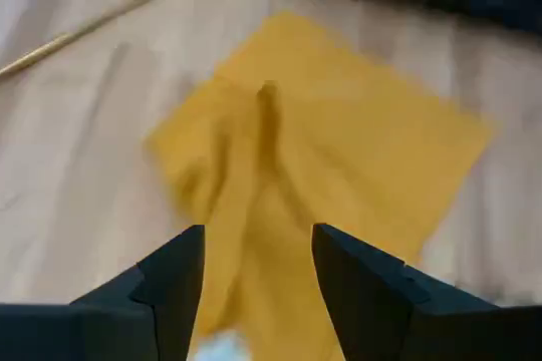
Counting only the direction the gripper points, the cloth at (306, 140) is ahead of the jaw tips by 17.2 centimeters.
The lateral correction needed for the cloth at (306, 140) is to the right.
